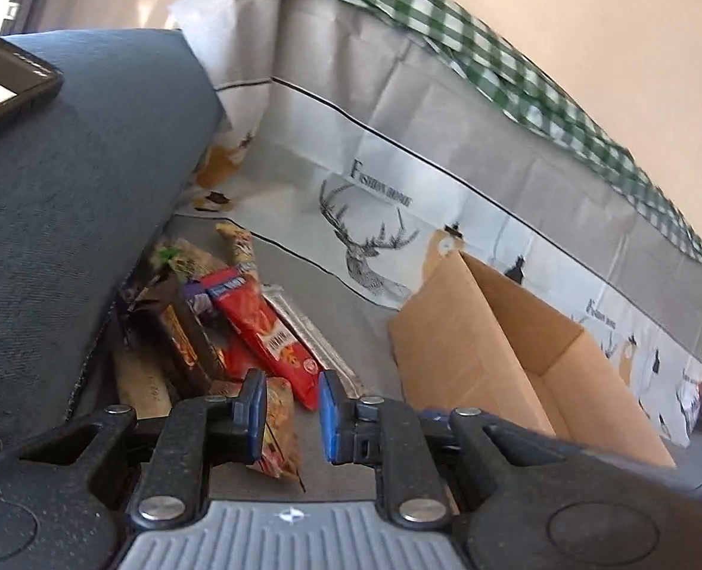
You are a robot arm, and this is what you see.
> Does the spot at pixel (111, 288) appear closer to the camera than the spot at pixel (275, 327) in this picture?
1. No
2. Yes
2. Yes
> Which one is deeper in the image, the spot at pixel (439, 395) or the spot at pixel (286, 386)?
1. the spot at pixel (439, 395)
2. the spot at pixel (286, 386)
1. the spot at pixel (439, 395)
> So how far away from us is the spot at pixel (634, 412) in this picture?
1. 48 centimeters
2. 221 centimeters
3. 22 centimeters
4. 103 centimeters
1. 48 centimeters
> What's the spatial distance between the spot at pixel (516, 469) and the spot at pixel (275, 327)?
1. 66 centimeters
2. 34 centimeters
2. 34 centimeters
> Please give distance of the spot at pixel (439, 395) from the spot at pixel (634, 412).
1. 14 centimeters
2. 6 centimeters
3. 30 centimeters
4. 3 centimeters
3. 30 centimeters
